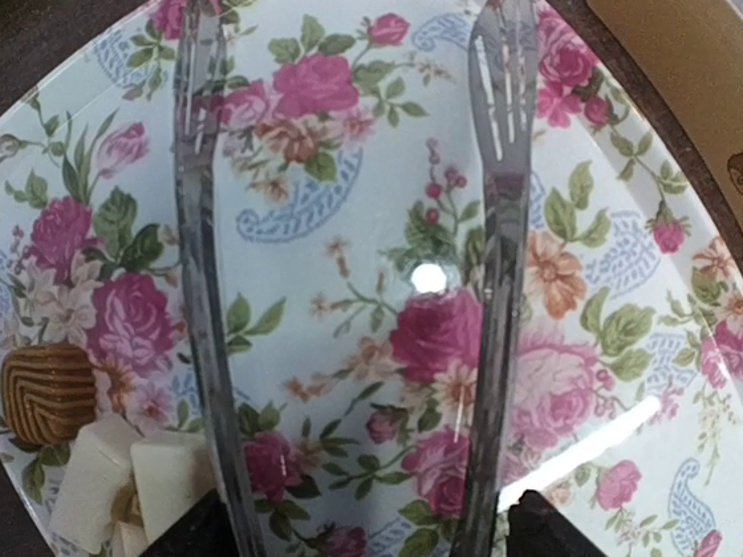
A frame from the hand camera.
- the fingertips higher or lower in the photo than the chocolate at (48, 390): lower
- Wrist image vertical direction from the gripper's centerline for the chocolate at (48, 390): up
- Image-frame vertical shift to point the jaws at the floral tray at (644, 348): up
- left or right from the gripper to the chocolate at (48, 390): left
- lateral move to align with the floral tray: right by 7.9cm
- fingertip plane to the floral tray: 3.3cm
